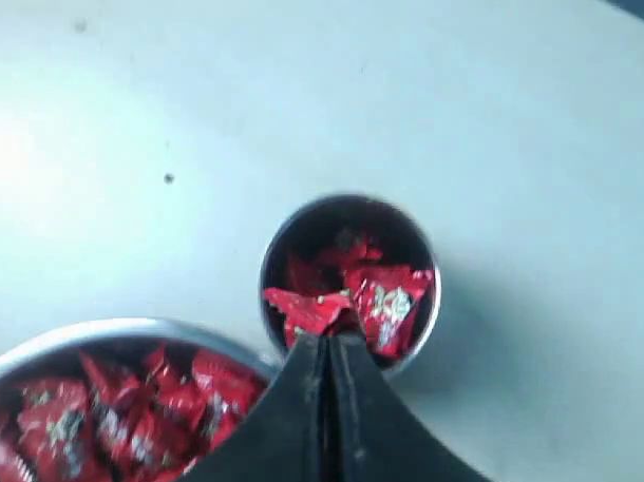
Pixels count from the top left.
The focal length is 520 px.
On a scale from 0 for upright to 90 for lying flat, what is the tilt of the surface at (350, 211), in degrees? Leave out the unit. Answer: 22
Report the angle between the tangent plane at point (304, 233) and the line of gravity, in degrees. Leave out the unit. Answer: 24
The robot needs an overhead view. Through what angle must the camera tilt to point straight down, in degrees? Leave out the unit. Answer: 13
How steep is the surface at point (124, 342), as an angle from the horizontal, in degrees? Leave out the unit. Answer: 66
